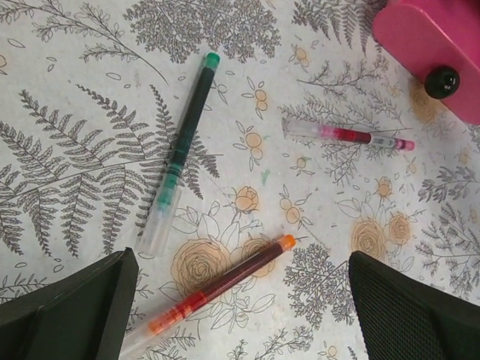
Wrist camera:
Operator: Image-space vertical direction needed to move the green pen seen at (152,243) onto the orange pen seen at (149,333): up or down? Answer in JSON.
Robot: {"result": "down"}
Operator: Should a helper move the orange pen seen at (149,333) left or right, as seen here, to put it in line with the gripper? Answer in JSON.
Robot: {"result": "right"}
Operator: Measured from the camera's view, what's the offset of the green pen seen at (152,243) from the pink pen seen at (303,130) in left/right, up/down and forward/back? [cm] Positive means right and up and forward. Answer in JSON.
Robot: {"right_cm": -9.6, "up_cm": -7.8, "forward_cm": -6.8}
